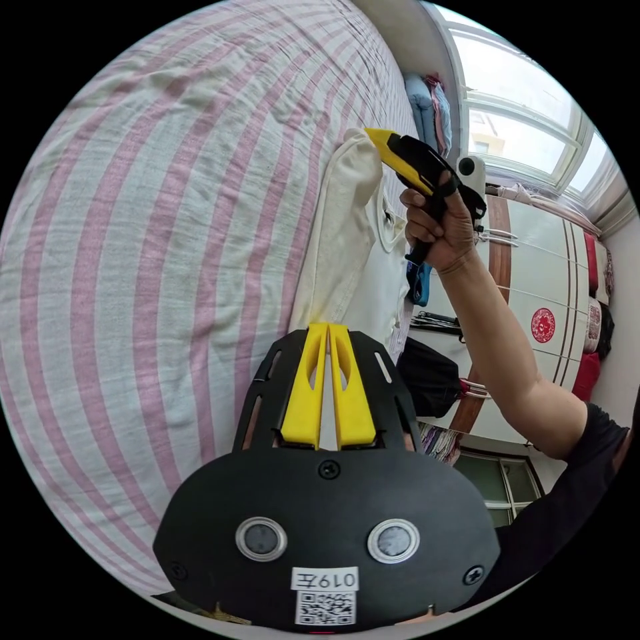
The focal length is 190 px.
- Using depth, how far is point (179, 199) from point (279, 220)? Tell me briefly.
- Around 80 mm.
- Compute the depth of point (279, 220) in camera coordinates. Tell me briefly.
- Approximately 136 mm.
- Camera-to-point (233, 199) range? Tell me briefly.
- Its depth is about 100 mm.
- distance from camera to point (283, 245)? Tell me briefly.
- Roughly 146 mm.
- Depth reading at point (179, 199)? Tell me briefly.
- Looks like 72 mm.
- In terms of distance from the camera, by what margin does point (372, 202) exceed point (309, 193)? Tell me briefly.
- Close to 116 mm.
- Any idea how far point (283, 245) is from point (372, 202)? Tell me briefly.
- The distance is about 214 mm.
